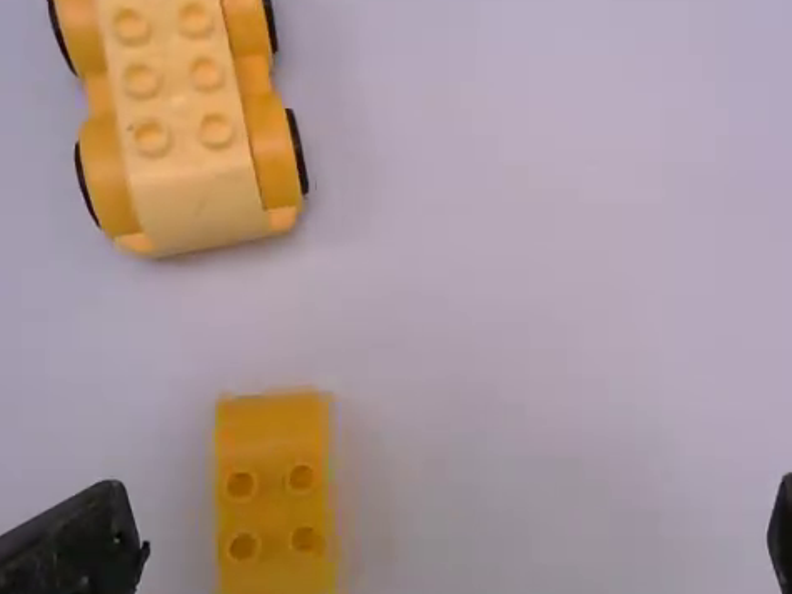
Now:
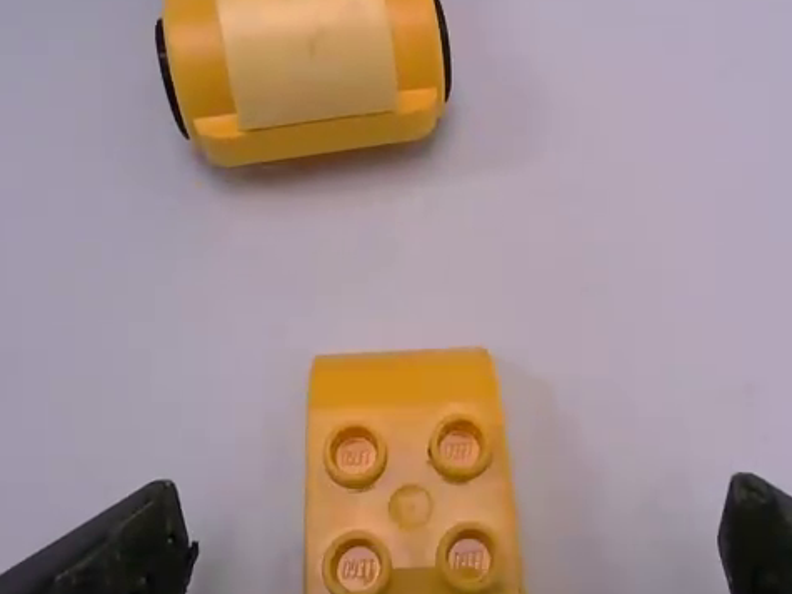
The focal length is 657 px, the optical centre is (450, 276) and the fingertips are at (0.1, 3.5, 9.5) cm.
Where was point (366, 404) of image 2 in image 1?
[249, 442]
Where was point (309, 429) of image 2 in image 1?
[214, 460]
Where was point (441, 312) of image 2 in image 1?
[302, 352]
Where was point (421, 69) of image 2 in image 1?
[281, 190]
